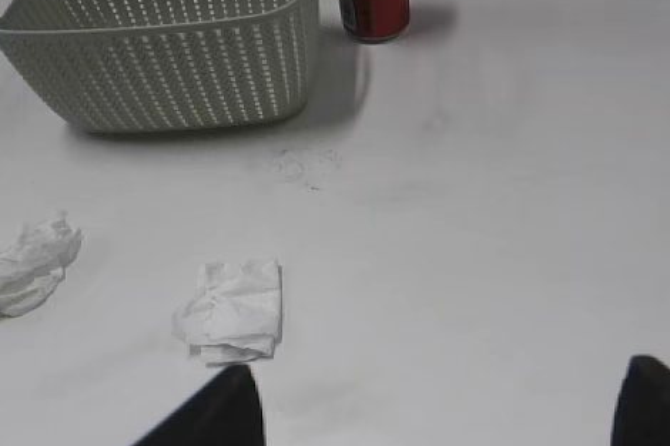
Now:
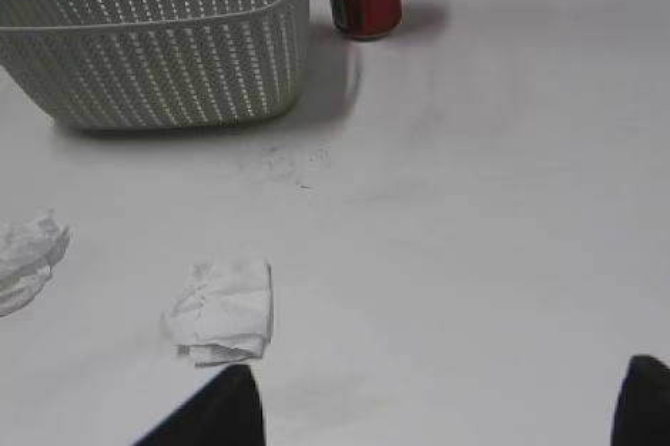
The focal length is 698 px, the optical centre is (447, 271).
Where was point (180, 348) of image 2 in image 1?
[191, 348]
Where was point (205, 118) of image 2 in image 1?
[216, 121]
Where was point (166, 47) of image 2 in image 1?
[177, 50]
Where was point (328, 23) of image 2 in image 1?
[337, 26]
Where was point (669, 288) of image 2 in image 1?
out of view
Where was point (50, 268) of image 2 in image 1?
[63, 269]
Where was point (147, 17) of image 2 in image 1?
[158, 21]
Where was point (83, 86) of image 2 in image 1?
[95, 89]
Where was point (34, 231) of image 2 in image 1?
[48, 233]
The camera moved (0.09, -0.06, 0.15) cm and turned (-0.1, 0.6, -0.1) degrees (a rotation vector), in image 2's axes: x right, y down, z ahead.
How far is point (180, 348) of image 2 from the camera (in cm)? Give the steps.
In image 1: (191, 348)
Lens distortion: small
Corrected for the turn = (191, 348) rotated by (0.1, -0.6, 0.1) degrees = (183, 347)
Disparity in x = 183 - 180 = 3 px, too small to triangulate
Depth by eye: about 37.5 cm
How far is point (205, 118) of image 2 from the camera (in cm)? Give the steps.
In image 1: (216, 121)
Lens distortion: small
Corrected for the turn = (216, 121) rotated by (0.1, -0.6, 0.1) degrees = (208, 119)
Disparity in x = 208 - 205 = 3 px, too small to triangulate
Depth by eye: about 47.5 cm
